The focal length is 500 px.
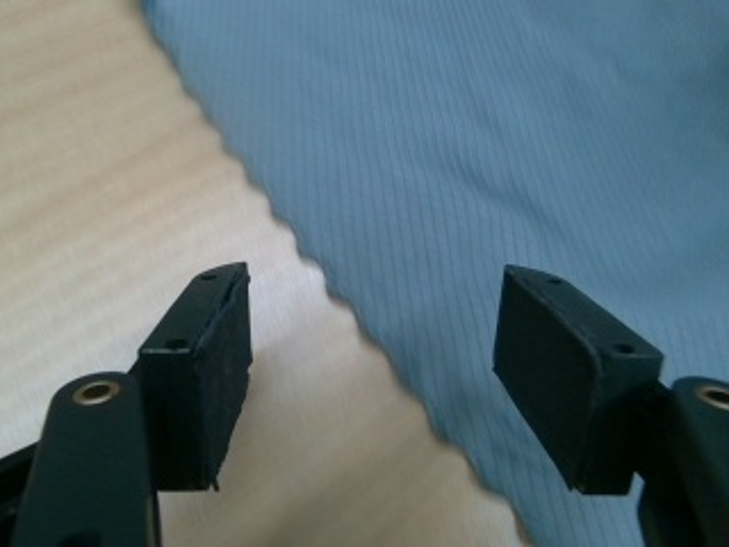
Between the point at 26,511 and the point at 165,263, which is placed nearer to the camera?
the point at 26,511

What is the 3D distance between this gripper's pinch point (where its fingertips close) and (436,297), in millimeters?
23

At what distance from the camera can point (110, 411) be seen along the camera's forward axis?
0.06 meters

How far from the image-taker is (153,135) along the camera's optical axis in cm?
14.1

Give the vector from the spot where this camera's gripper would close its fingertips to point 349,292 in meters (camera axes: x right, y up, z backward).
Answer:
(-0.005, 0.003, -0.012)

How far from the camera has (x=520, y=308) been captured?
3.55 inches

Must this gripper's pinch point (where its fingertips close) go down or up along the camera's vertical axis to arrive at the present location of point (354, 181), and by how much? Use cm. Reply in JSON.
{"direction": "up", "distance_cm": 3.4}

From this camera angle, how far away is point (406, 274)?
0.13 m

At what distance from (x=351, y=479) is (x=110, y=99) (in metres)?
0.13

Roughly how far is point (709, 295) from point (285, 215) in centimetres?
11.7

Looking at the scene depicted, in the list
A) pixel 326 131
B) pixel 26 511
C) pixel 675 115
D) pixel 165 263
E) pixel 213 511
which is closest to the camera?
pixel 26 511

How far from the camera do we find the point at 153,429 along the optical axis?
6.8 centimetres

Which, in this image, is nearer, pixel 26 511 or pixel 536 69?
pixel 26 511

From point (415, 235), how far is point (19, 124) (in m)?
0.12

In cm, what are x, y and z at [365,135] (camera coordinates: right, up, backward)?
(0.0, 4.2, -15.1)

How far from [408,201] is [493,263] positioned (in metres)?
0.03

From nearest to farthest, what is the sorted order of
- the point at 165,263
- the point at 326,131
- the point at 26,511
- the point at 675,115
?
the point at 26,511 < the point at 165,263 < the point at 326,131 < the point at 675,115

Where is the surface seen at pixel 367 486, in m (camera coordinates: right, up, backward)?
(0.001, -0.045, -0.105)

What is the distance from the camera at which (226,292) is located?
84 mm

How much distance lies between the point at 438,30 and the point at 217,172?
10.0 cm

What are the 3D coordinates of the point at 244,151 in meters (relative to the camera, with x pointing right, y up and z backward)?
(-0.035, 0.036, -0.142)

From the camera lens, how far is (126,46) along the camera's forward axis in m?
0.16

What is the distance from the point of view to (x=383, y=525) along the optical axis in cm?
10.1

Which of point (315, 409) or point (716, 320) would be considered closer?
point (315, 409)

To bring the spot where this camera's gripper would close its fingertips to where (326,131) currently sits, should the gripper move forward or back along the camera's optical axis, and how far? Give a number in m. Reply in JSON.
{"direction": "forward", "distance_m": 0.036}

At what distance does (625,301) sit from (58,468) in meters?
0.13

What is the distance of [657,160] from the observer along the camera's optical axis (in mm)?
162
